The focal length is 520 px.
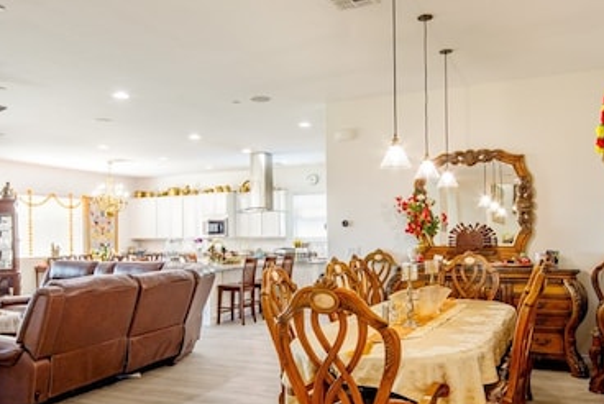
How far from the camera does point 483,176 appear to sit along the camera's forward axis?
5.30 metres

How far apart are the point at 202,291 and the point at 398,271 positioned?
79.8 inches

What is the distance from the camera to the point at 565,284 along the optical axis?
14.6ft

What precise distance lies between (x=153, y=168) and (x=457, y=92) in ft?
24.1

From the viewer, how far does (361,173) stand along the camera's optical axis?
5909mm

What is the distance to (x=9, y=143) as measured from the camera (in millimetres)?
8232

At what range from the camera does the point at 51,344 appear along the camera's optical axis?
3.75 m

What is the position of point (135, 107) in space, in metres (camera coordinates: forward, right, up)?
(6.22, -1.92, 1.07)

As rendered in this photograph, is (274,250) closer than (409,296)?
No

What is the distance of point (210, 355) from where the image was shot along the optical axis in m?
5.46

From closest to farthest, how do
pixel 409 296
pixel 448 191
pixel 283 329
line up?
pixel 283 329 → pixel 409 296 → pixel 448 191

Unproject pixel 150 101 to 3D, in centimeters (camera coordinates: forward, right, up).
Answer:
(595, -167, 110)

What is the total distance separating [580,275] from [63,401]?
4682 millimetres

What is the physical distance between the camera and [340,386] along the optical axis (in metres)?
2.00

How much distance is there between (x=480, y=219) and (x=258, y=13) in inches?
120

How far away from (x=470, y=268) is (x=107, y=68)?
12.3 feet

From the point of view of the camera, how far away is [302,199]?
10.7 m

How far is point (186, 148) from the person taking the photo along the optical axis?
8.82m

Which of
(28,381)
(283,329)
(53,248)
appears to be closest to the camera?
(283,329)

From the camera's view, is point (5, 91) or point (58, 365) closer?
point (58, 365)

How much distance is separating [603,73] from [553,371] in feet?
9.31

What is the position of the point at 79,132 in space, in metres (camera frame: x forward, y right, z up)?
(7.48, -3.09, 0.94)

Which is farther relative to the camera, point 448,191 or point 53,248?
point 53,248
